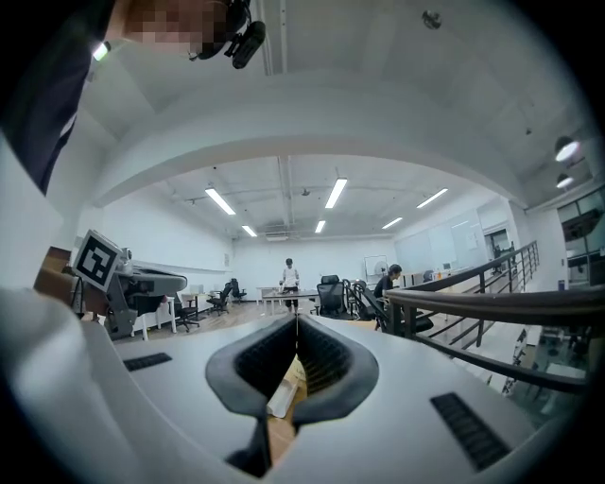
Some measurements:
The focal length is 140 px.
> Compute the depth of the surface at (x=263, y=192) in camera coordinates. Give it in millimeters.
The camera is 3630 millimeters from the surface at (x=263, y=192).
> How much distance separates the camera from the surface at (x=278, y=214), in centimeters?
About 501.7 centimeters.
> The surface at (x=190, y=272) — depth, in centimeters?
The surface at (x=190, y=272) sits about 351.4 centimeters away.
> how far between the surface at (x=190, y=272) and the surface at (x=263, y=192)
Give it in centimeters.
Around 313.4 centimeters.
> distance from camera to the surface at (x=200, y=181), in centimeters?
272.5 centimeters.
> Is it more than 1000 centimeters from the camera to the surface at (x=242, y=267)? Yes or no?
no
